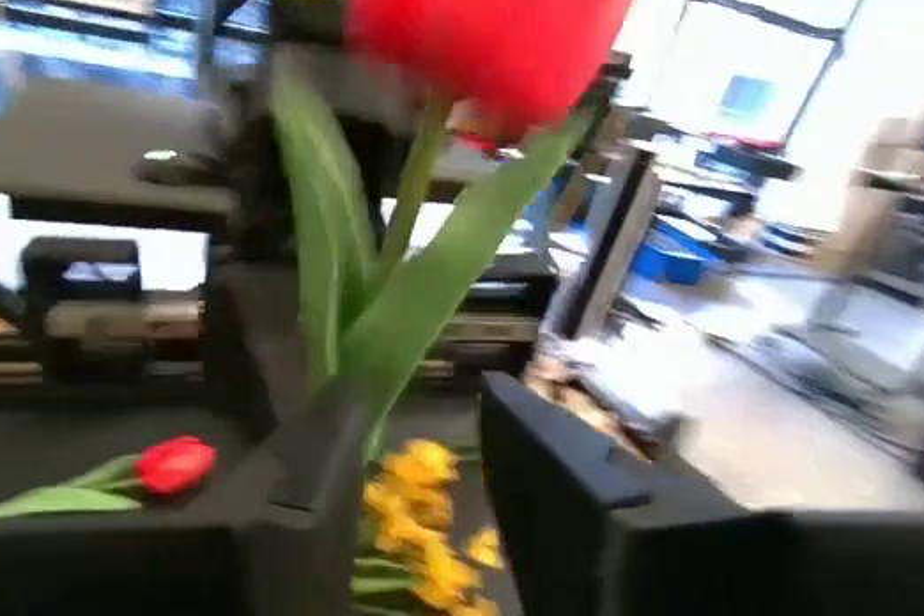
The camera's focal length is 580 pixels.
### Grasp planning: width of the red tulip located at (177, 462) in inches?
I'd say 1.5 inches.

